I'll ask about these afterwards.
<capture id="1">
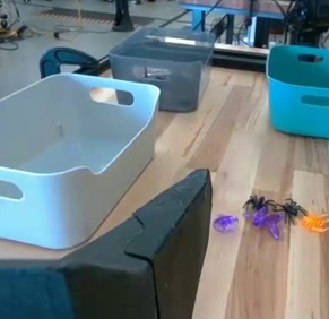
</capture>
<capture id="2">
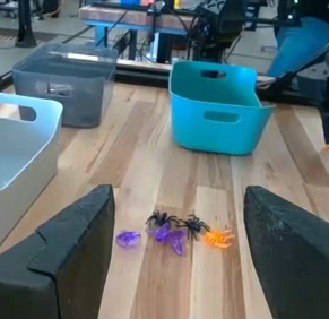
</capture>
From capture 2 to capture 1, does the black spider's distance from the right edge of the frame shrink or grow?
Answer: Shrink.
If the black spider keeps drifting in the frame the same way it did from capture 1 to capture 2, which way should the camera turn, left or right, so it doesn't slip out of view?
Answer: Left.
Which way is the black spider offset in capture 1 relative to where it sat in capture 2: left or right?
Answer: Right.
